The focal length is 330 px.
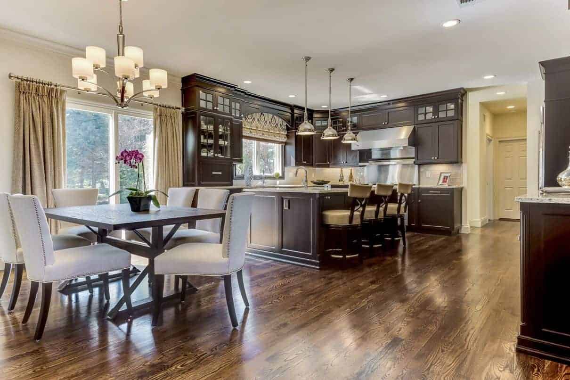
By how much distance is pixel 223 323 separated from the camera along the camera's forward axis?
2.32 meters

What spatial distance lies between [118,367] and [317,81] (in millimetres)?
5010

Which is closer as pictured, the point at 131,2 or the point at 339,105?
the point at 131,2

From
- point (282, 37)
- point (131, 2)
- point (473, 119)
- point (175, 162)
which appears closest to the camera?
point (131, 2)

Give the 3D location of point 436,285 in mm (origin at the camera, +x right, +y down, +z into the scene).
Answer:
(1457, 919, 3186)

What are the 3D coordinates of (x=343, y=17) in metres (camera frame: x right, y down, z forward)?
(0.60, -1.76, 3.39)

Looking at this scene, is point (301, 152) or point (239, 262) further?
point (301, 152)

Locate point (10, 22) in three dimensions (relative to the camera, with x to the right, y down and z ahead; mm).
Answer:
(-2882, -1756, 3482)

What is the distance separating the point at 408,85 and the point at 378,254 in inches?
125

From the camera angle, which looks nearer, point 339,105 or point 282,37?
point 282,37

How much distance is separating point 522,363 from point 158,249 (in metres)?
2.43

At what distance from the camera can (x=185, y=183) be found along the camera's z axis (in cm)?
548

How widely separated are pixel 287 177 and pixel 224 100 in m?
2.66

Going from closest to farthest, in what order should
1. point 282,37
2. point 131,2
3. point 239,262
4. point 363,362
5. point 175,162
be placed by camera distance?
1. point 363,362
2. point 239,262
3. point 131,2
4. point 282,37
5. point 175,162

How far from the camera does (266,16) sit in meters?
3.37

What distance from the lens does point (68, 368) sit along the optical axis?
5.74ft

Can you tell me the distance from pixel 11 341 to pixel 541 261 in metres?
3.19

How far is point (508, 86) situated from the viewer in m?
5.99

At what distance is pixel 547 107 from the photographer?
2719 mm

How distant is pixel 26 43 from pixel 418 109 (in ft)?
20.9

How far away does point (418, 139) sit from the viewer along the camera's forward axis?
6.70 metres

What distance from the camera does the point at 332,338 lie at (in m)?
2.11

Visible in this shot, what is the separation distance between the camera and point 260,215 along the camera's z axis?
4.51 meters
